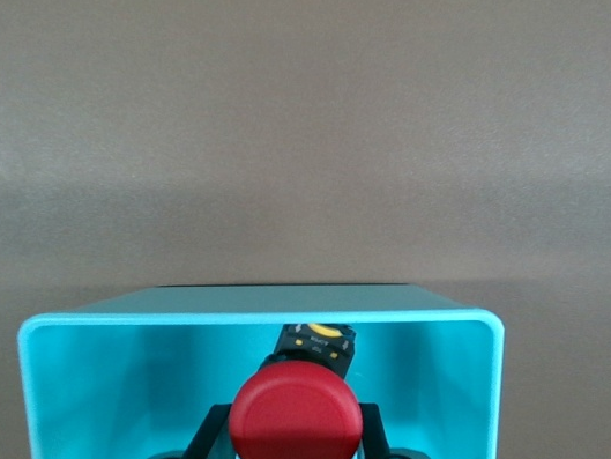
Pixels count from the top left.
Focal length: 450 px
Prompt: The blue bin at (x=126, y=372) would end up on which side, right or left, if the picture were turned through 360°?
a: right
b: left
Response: b

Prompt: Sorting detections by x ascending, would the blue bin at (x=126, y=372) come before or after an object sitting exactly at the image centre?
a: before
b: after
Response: a

